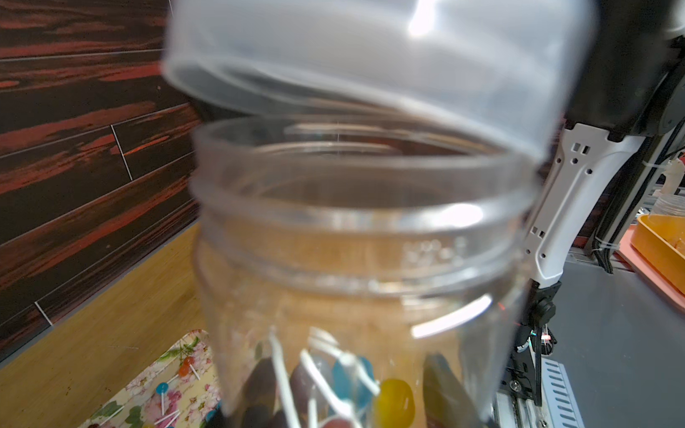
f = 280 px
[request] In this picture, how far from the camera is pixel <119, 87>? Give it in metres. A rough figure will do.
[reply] 0.54 metres
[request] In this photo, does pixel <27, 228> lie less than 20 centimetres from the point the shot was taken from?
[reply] nope
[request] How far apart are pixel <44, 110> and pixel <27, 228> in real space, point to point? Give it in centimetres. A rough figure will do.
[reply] 17 centimetres
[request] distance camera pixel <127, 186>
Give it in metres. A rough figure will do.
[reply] 0.58 metres
